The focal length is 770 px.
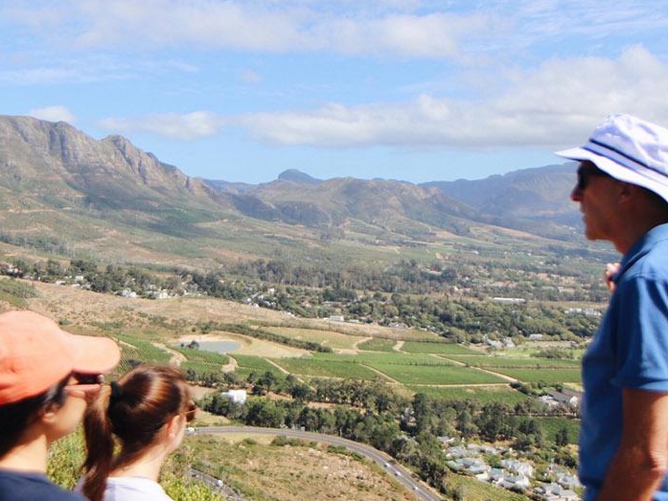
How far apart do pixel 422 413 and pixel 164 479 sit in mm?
52119

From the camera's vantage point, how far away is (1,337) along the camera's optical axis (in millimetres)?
1887

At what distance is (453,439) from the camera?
181ft

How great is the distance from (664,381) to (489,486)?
4530 centimetres

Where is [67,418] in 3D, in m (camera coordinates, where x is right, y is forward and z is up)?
(-0.68, 1.96, -0.43)

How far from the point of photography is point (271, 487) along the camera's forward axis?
32.6m

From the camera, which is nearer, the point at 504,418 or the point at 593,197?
the point at 593,197

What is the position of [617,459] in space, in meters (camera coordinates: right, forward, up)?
(0.71, 1.93, -0.53)

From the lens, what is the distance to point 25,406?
6.20 ft

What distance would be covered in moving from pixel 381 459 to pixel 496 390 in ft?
92.3

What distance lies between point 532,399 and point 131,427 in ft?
221

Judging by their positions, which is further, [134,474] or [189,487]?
[189,487]

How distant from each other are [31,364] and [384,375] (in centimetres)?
7199

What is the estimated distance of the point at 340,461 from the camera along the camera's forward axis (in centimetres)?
4145

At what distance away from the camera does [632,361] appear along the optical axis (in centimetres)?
190

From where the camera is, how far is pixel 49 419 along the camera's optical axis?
1.92 metres

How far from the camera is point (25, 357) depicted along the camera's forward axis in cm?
189

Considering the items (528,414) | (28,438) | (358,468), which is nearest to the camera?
(28,438)

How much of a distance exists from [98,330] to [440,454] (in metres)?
37.2

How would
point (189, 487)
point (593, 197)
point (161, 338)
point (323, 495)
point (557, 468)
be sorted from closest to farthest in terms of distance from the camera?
point (593, 197) → point (189, 487) → point (323, 495) → point (557, 468) → point (161, 338)

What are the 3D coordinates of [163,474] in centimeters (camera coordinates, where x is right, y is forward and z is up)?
(-190, 855, -251)

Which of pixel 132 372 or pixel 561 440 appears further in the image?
pixel 561 440

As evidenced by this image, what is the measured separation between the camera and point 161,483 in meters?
7.82
